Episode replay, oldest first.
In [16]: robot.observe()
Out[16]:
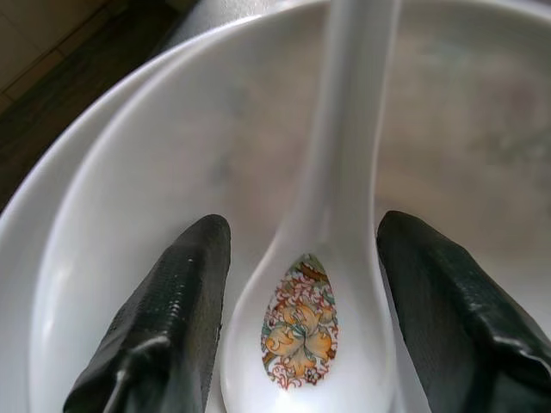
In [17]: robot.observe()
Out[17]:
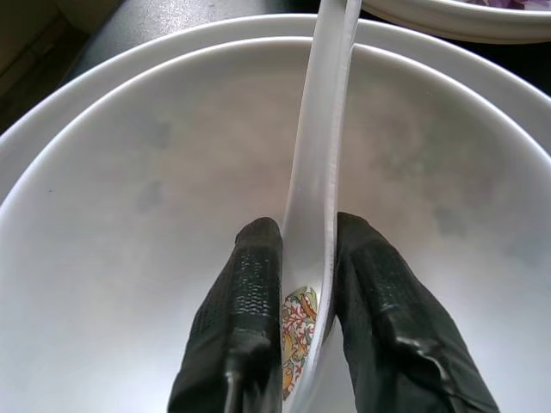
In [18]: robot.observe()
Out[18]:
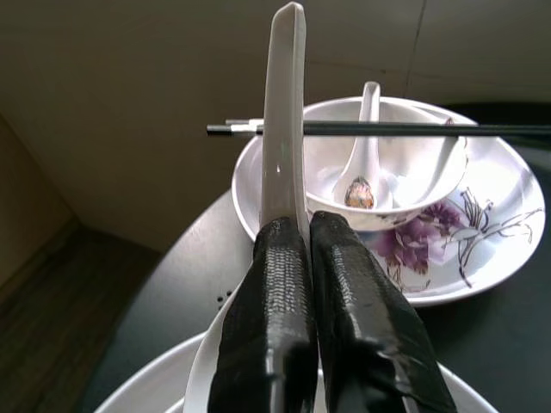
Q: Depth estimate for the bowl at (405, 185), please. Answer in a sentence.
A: The z-distance from the camera to the bowl at (405, 185) is 0.270 m.
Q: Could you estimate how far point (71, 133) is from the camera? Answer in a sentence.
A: The camera is separated from point (71, 133) by 0.847 m.
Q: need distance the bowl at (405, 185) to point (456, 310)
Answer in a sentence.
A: The straight-line distance between the bowl at (405, 185) and point (456, 310) is 0.098 m.
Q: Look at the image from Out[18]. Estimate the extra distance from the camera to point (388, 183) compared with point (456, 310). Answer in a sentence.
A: Subtracting the depth of point (456, 310) from that of point (388, 183) gives 0.061 m.
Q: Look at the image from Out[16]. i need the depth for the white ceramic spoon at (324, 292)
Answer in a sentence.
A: Seen from the camera, the white ceramic spoon at (324, 292) lies at a depth of 0.107 m.
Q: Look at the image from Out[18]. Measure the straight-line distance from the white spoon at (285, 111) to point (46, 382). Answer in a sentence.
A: The straight-line distance between the white spoon at (285, 111) and point (46, 382) is 1.069 m.
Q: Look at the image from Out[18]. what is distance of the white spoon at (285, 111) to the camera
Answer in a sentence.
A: As far as I can tell, the white spoon at (285, 111) is 0.112 m from the camera.
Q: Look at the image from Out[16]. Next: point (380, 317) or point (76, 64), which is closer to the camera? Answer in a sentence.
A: For point (380, 317) versus point (76, 64), closer to the camera is point (380, 317).
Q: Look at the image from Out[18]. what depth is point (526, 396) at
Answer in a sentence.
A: Point (526, 396) is at a depth of 0.180 m.
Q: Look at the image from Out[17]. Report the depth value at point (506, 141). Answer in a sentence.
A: The camera depth at point (506, 141) is 0.101 m.
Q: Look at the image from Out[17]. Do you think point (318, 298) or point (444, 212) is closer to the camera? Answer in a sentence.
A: For point (318, 298) versus point (444, 212), closer to the camera is point (318, 298).
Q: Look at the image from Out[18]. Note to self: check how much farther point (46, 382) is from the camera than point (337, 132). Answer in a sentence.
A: Behind point (337, 132), at a greater camera distance, sits point (46, 382), by 0.613 m.
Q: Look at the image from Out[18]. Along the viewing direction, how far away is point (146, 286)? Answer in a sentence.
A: Seen from the camera, point (146, 286) lies at a depth of 0.247 m.
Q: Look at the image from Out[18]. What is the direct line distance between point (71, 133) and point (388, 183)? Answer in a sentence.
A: The vector from point (71, 133) to point (388, 183) has a length of 0.836 m.
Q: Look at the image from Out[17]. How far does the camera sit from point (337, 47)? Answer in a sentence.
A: The distance between the lens and point (337, 47) is 0.096 m.
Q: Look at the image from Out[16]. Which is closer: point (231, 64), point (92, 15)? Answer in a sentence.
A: Looking at point (231, 64) and point (92, 15), what sits nearer the lens is point (231, 64).
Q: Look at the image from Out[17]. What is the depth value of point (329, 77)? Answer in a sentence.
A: The distance between the lens and point (329, 77) is 0.096 m.
